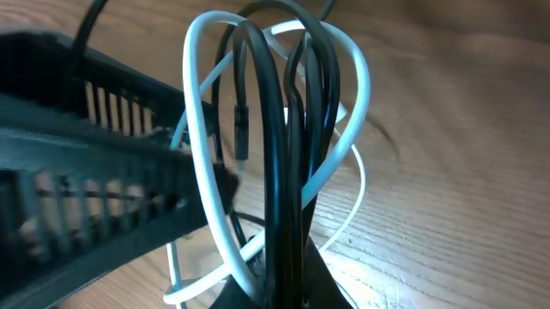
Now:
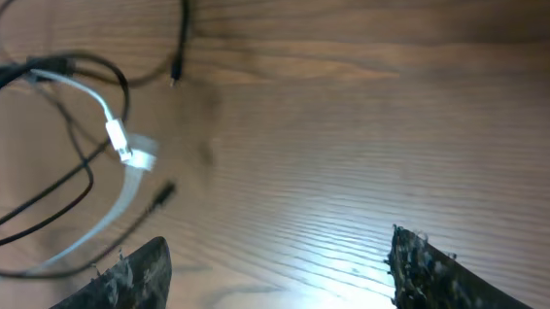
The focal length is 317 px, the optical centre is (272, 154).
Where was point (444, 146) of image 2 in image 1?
[458, 132]
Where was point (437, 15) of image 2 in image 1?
[475, 4]
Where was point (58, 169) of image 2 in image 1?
hidden
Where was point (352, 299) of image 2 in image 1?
[342, 269]
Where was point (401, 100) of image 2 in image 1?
[424, 83]
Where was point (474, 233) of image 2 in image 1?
[472, 218]
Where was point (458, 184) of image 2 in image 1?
[465, 170]
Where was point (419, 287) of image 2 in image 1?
on the gripper
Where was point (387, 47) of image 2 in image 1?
[419, 28]
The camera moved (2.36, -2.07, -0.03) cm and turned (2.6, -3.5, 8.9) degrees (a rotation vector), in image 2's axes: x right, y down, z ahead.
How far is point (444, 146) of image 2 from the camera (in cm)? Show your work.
Same point in image 1: (458, 132)
Lens distortion: small
Without the rotation = (458, 132) rotated by (-2.6, 3.5, -8.9) degrees = (479, 115)
Parallax in x = 479 − 444 = 35 px
Pixels from centre = 479 − 272 = 207 px
Depth = (focal length × move right − pixels from centre × move ahead) ÷ parallax = (317 × 2.36 − 207 × (-0.03)) ÷ 35 = (748.12 − (-6.21)) ÷ 35 = 754.33 ÷ 35 = 21.6 cm
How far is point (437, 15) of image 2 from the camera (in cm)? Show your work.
Same point in image 1: (475, 4)
Lens distortion: small
Without the rotation = (475, 4) rotated by (-2.6, 3.5, -8.9) degrees = (473, -16)
Parallax in x = 473 − 437 = 36 px
Pixels from centre = 473 − 272 = 201 px
Depth = (focal length × move right − pixels from centre × move ahead) ÷ parallax = (317 × 2.36 − 201 × (-0.03)) ÷ 36 = (748.12 − (-6.03)) ÷ 36 = 754.15 ÷ 36 = 20.9 cm
